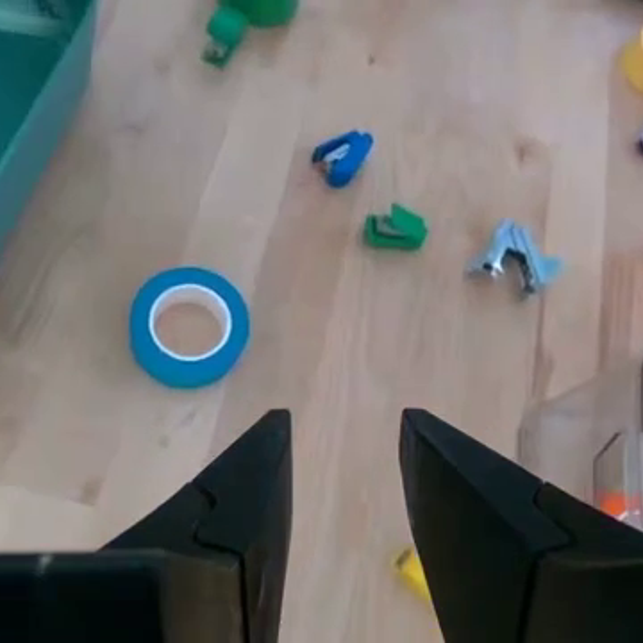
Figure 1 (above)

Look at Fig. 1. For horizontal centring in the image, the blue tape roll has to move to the right.
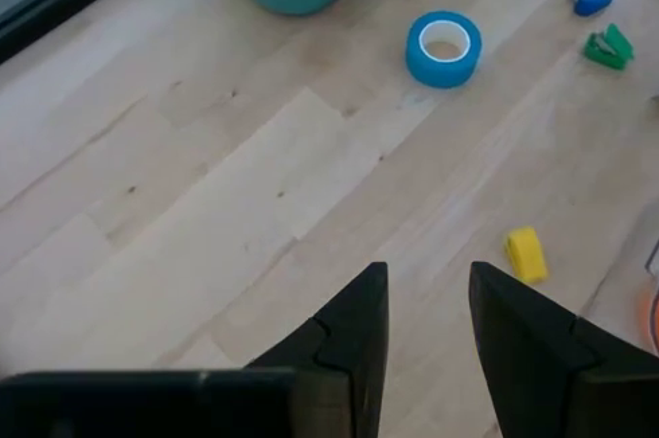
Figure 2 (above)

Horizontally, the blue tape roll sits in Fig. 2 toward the right.
